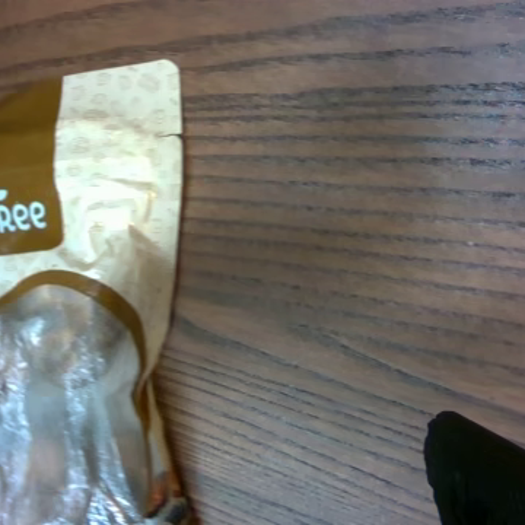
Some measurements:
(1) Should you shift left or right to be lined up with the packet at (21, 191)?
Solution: left
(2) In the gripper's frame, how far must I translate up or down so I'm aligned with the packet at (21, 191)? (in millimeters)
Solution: 23 millimeters up
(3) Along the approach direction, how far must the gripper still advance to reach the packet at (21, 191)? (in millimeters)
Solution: about 92 millimeters
